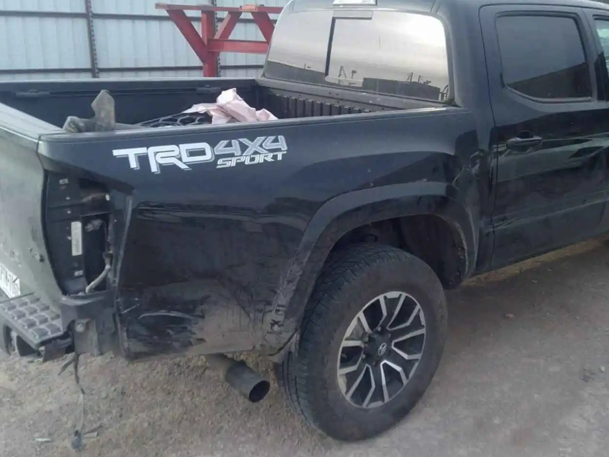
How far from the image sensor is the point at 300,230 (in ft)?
8.68

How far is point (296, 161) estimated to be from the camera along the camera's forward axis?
2.62 metres

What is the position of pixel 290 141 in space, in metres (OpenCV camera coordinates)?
(-0.05, -0.33, 2.61)

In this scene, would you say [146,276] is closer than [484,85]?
Yes

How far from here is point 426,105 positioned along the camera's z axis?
11.0 ft

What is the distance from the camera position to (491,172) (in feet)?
10.8

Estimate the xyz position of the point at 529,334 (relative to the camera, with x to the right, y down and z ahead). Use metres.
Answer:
(1.37, 0.64, 4.12)

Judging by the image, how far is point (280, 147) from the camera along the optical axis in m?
2.59

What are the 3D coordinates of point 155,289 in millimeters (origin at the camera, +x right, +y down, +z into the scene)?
(-514, 208, 2433)

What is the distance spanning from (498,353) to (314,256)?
67.1 inches

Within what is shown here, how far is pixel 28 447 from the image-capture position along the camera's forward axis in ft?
10.2

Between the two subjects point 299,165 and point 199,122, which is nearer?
point 299,165

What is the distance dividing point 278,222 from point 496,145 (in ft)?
4.26

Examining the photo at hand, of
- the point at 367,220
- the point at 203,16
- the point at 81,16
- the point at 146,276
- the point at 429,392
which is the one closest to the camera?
the point at 146,276

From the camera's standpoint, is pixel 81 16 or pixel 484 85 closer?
pixel 484 85

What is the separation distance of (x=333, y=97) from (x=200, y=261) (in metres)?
1.75

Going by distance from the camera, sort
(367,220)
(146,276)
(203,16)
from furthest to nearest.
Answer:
(203,16) → (367,220) → (146,276)

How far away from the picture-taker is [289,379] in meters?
2.94

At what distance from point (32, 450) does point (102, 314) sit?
111 cm

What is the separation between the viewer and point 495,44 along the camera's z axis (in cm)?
332

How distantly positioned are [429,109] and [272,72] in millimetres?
1708

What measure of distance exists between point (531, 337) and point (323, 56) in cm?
209

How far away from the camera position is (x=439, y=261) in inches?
135
